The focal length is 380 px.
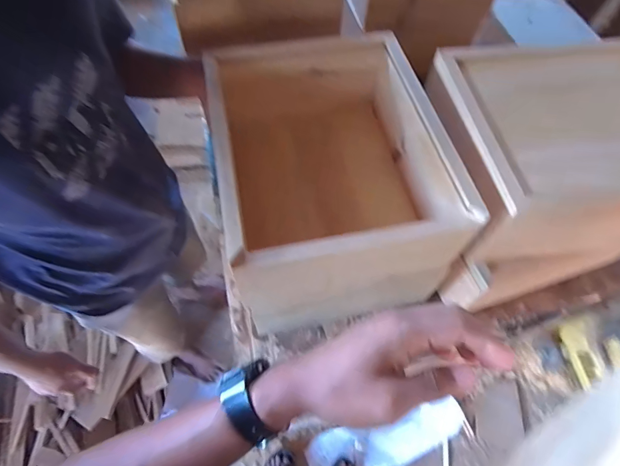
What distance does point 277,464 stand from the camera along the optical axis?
1209 mm

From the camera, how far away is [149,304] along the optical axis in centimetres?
76.7

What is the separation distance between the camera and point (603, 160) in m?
0.45

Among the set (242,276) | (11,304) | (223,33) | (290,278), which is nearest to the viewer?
(242,276)

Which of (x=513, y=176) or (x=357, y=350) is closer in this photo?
(x=357, y=350)

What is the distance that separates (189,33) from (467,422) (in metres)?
1.39

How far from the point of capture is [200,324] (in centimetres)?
143.1

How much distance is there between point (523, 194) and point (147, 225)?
0.57 metres

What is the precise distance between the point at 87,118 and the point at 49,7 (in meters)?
0.12

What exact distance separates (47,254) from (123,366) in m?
0.91

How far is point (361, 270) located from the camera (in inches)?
20.23

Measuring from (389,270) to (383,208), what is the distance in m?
0.12

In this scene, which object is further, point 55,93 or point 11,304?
point 11,304

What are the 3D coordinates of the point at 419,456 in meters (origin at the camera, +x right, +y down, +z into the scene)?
(0.364, 0.741, 1.247)

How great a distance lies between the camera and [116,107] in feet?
1.72

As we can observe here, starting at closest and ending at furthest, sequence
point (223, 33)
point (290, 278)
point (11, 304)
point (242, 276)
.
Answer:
point (242, 276), point (290, 278), point (223, 33), point (11, 304)

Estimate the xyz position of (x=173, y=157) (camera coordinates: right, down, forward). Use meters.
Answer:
(-0.684, -0.378, 1.873)

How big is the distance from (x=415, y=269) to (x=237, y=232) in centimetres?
27.1

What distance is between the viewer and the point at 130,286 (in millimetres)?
700

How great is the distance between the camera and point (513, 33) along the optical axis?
3.506 ft

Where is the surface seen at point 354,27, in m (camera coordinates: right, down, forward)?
(0.097, -0.450, 0.820)

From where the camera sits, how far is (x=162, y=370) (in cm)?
129.0

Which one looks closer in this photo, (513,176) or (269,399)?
(269,399)
